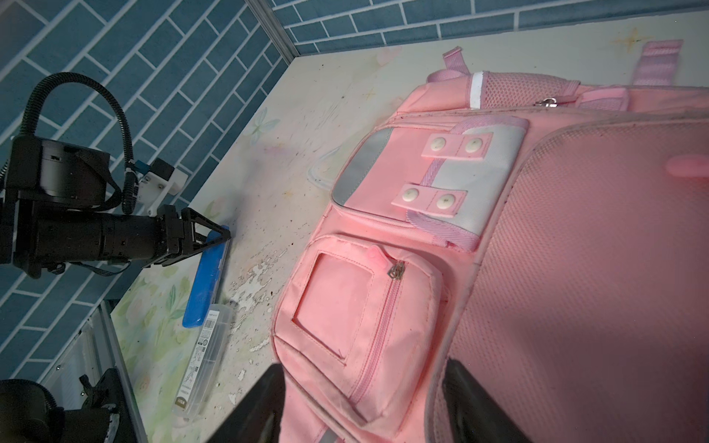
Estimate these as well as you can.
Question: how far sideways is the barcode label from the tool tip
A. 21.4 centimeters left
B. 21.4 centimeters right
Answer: A.

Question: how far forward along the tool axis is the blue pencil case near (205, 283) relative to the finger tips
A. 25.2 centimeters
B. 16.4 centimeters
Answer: A.

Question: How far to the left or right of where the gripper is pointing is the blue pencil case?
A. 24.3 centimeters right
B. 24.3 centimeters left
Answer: B.

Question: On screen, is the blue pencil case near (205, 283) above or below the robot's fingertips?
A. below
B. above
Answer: B.

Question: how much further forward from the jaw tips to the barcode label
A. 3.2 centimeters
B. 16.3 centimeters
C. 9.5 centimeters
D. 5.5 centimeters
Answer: B.

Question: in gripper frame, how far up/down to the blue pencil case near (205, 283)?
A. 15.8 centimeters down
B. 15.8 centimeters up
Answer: A.

